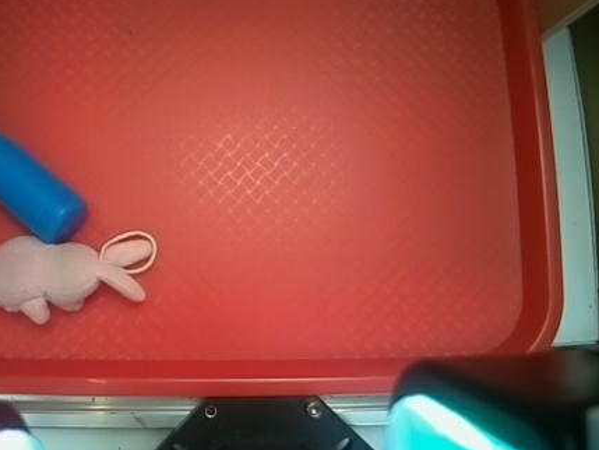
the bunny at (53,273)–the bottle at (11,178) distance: 6.0 centimeters.
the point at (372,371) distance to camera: 26.9 centimeters.
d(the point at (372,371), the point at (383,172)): 12.0 centimeters.
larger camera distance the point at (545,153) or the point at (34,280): The point at (545,153).
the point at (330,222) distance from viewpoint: 28.7 centimeters.
